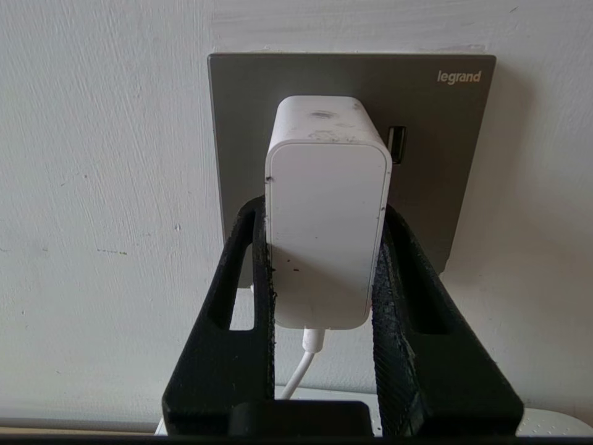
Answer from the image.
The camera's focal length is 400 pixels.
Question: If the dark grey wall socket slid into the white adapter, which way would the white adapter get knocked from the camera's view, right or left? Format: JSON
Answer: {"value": "left"}

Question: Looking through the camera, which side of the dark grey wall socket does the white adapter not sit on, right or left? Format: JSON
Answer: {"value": "right"}

